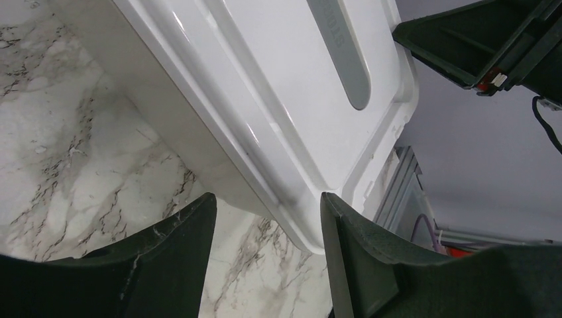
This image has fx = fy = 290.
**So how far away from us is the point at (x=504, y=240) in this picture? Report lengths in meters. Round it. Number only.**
0.67

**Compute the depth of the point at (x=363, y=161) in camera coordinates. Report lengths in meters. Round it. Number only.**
0.22

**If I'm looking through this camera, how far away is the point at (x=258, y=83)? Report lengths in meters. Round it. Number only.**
0.15

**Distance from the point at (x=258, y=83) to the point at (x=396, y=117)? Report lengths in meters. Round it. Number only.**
0.16

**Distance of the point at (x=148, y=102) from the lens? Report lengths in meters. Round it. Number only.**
0.23

